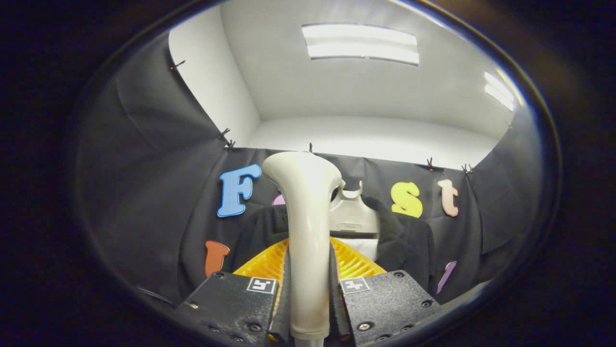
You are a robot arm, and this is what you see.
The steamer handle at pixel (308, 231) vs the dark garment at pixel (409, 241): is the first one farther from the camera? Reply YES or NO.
NO.
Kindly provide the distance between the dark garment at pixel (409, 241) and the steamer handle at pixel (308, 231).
23.6 centimeters.
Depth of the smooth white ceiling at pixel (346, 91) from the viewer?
156.9 centimeters.
